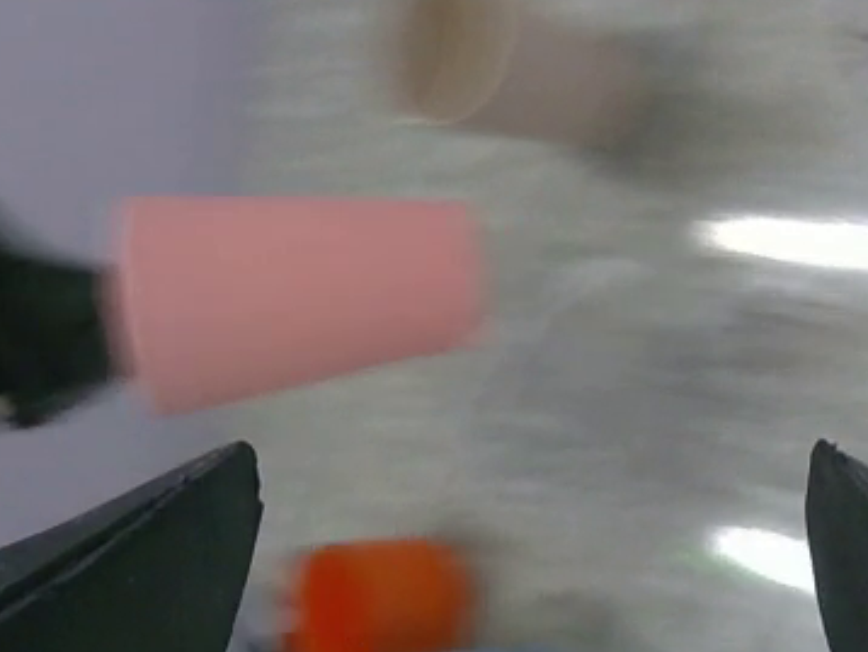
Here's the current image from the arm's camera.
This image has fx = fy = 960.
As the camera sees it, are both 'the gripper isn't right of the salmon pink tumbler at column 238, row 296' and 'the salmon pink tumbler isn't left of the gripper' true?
No

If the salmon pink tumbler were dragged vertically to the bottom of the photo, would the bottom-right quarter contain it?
No

